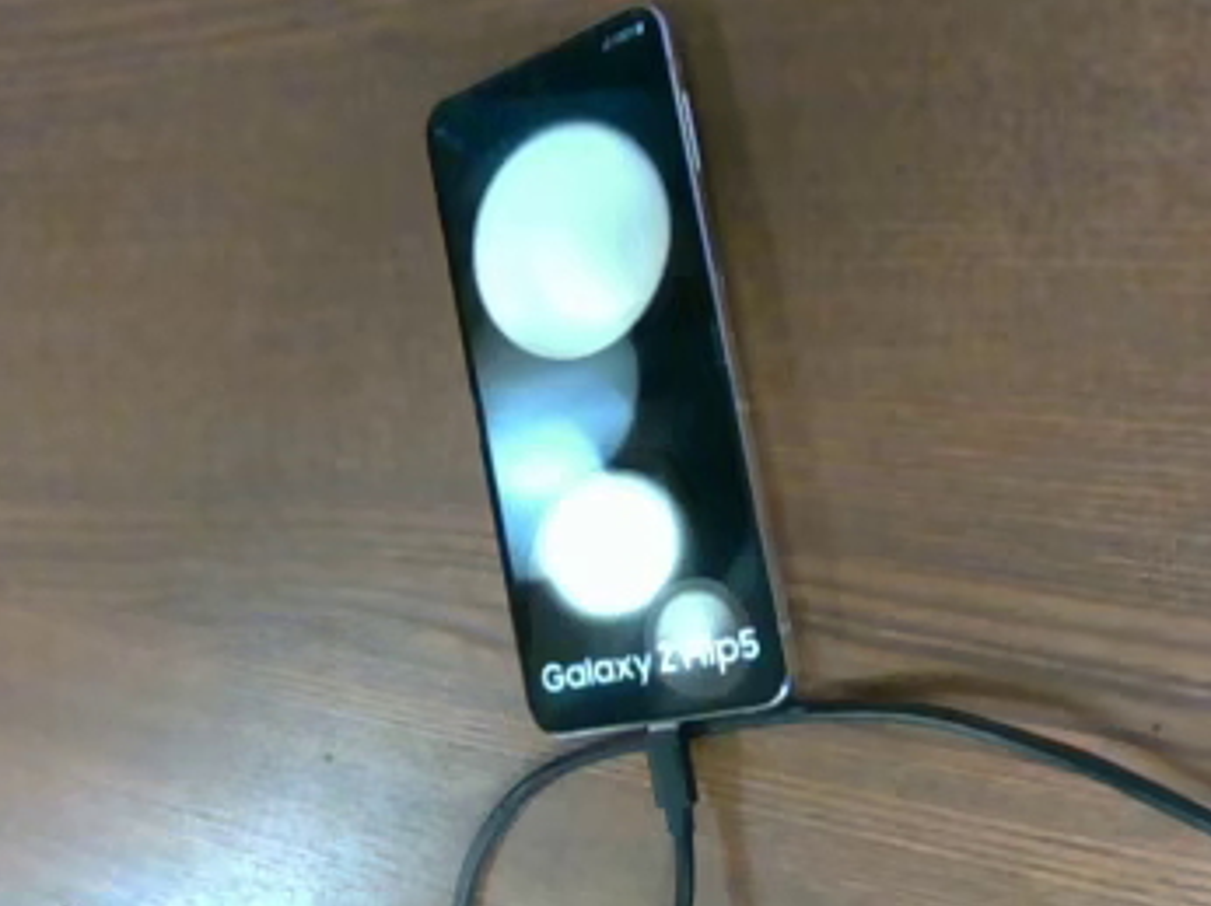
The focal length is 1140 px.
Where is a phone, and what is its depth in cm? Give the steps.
Position in the image: (568, 162)
Endpoints: (543, 54), (668, 721)
Span in pixels = sqrt((668 - 543)^2 + (721 - 54)^2) = 679 px
Actual span: about 16.3 cm
Depth = focal length * actual span / span in pixels = 1140 * 16.3 / 679 = 27.4 cm
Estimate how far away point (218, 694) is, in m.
0.354
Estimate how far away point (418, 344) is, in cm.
30.9
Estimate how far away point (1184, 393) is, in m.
0.220
